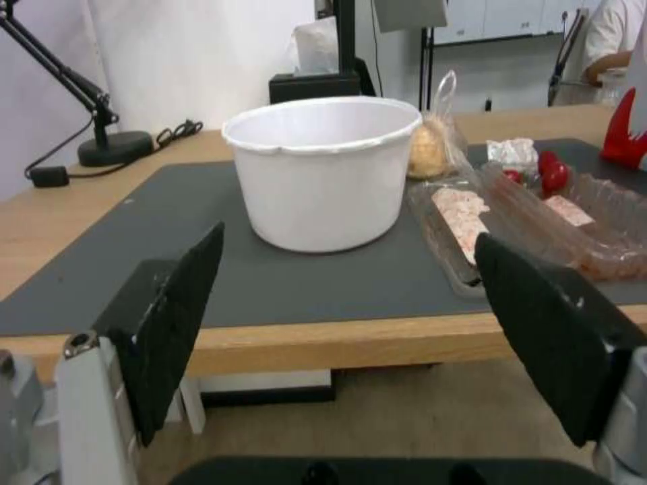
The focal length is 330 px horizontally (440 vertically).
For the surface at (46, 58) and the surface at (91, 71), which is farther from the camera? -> surface at (91, 71)
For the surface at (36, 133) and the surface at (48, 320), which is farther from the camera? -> surface at (36, 133)
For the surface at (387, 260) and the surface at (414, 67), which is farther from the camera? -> surface at (414, 67)
